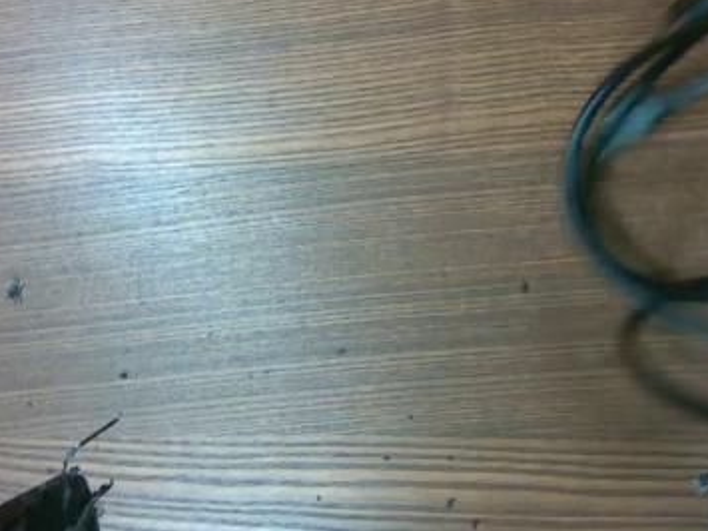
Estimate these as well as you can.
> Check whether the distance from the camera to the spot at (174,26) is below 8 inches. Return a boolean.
False
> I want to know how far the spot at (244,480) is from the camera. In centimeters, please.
29 centimeters.
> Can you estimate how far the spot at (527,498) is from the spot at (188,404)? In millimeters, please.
154 millimeters.
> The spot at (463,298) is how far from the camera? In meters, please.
0.27 meters.
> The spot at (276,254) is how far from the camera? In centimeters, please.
28 centimeters.
